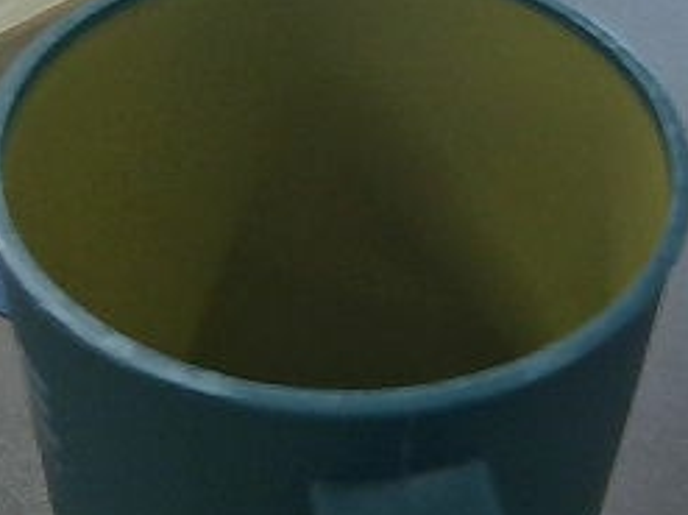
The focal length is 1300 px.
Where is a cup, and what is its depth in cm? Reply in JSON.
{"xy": [341, 210], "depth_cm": 20.4}
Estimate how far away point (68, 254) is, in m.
0.177
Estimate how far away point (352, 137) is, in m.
0.197
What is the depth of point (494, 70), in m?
0.184
